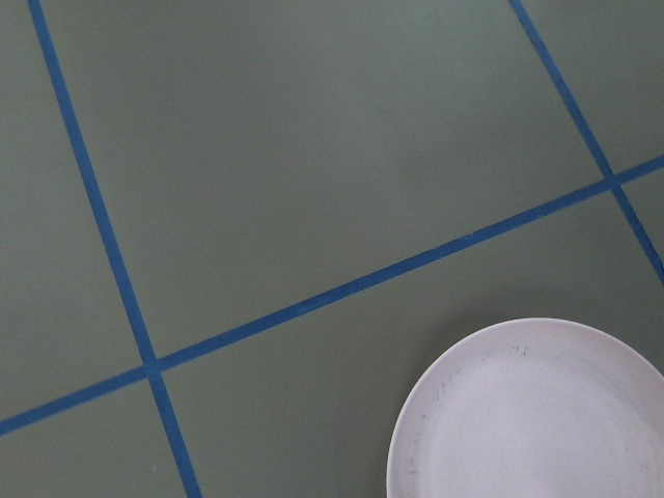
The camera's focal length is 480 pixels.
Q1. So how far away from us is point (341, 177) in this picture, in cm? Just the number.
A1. 39.6

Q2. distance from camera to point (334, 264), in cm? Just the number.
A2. 38.2

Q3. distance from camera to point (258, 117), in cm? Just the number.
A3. 40.3

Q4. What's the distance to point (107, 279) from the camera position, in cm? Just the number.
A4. 37.1

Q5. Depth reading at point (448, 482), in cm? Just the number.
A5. 35.1

